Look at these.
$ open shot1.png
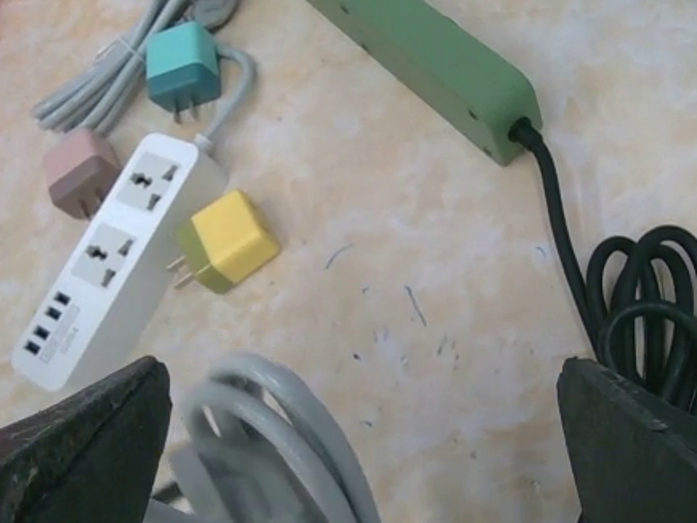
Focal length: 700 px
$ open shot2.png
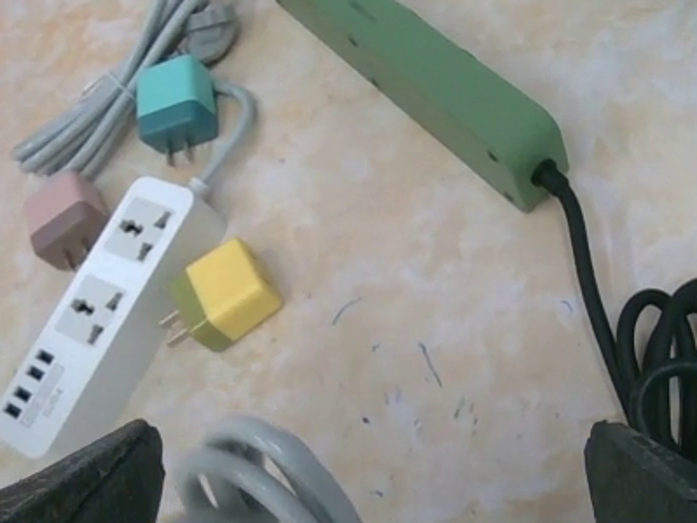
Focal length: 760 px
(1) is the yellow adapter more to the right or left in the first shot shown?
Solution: left
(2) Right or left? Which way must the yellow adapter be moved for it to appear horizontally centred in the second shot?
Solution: right
